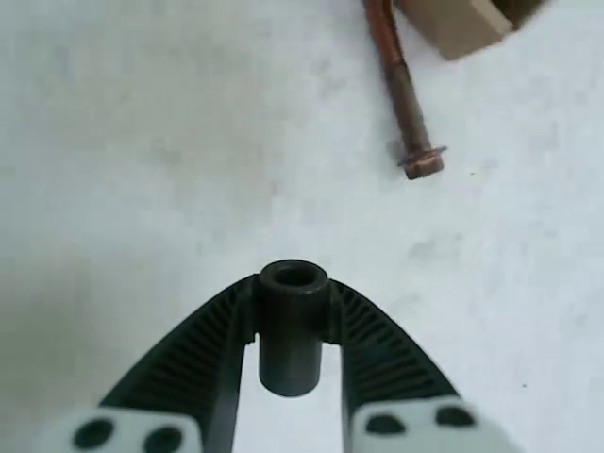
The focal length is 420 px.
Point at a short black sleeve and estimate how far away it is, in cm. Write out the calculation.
Position in the image: (291, 349)
Opposite edges: (293, 259), (297, 396)
Size in pixels = sqrt((297 - 293)**2 + (396 - 259)**2) = 137 px
Real size ~ 4.0 cm
Distance from the camera = focal length * real size / size in pixels = 420 * 4.0 / 137 = 12.3 cm
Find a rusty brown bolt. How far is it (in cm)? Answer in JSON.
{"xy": [401, 94], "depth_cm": 17.4}
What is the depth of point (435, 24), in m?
0.158
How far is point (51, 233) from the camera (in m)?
0.169
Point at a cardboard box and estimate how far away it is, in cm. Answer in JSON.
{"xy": [462, 23], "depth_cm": 14.5}
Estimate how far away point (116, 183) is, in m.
0.169
